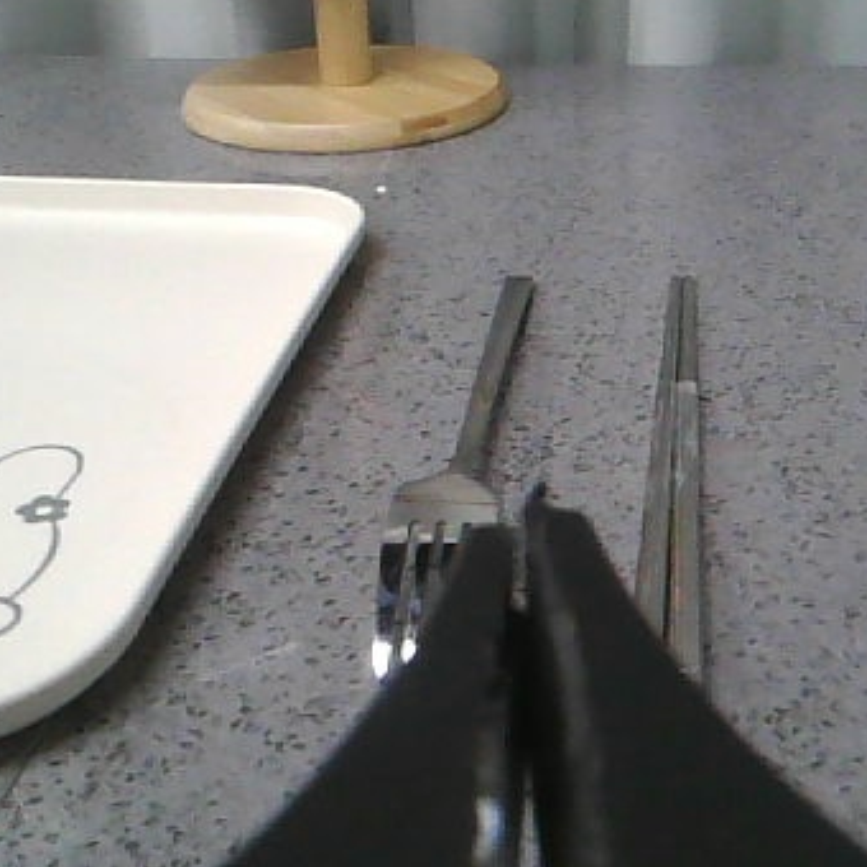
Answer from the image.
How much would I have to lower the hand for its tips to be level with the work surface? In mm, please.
~92 mm.
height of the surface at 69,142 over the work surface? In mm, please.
~0 mm.
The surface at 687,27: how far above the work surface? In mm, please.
~19 mm.
